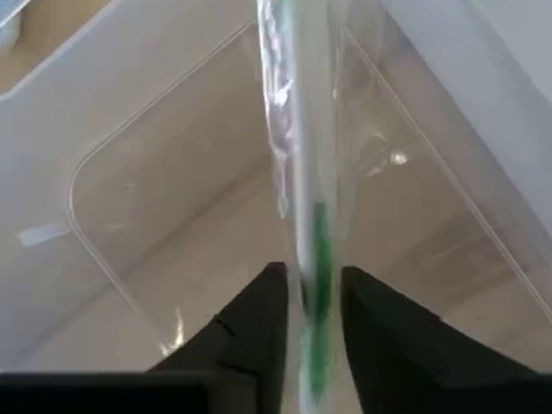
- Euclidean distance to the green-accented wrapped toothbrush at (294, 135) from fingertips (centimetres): 5.5
